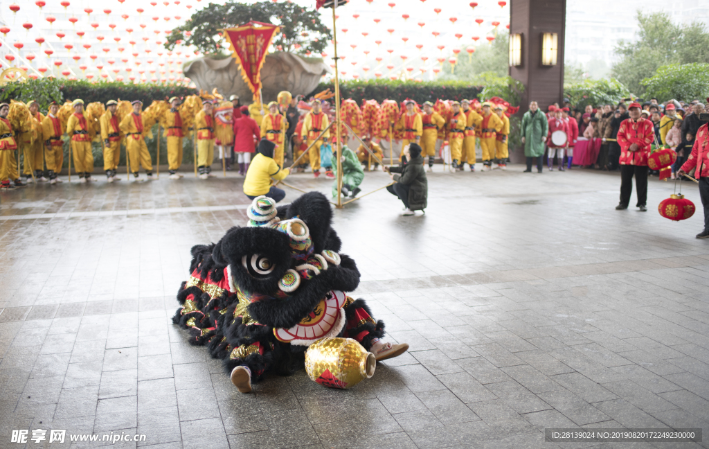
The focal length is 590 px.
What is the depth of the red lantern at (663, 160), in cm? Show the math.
Edge pixels: (647, 158), (676, 158)
True size ≈ 38.1 cm
Size in pixels = 676 - 647 = 29 px
Depth = focal length · true size / size in pixels = 590 · 38.1 / 29 = 775.1 cm
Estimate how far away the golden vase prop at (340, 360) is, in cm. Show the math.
Edge pixels: (304, 362), (376, 362)
True size ≈ 38.3 cm
Size in pixels = 376 - 304 = 72 px
Depth = focal length · true size / size in pixels = 590 · 38.3 / 72 = 313.8 cm
